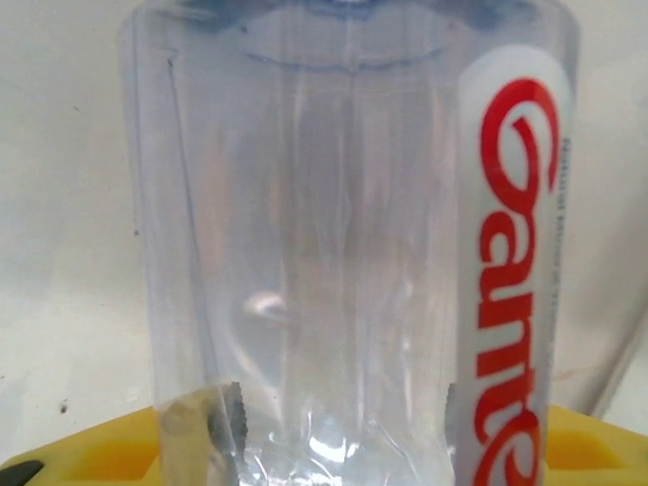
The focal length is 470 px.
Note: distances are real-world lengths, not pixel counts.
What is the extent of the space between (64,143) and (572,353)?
0.145 metres

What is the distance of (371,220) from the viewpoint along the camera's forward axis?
0.090 meters

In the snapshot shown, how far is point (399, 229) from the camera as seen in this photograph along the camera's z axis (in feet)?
0.297

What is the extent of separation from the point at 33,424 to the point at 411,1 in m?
0.135

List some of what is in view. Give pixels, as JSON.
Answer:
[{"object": "clear red-lettered bottle", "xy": [351, 247]}]

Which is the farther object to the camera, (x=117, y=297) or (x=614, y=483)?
(x=117, y=297)

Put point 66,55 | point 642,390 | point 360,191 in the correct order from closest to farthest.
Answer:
point 360,191, point 66,55, point 642,390

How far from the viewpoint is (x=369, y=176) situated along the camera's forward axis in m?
0.090

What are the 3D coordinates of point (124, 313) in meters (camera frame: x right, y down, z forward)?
(-0.051, 0.018, 0.121)

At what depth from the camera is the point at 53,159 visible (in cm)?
11.5

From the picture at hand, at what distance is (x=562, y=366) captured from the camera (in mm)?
130

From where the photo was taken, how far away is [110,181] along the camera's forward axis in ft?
0.381

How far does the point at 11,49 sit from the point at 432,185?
0.103m

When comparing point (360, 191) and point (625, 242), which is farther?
point (625, 242)

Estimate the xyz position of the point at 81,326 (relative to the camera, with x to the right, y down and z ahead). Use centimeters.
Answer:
(-6.1, 2.1, 12.1)

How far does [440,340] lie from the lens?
0.090 m

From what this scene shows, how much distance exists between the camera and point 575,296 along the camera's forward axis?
12.8 centimetres
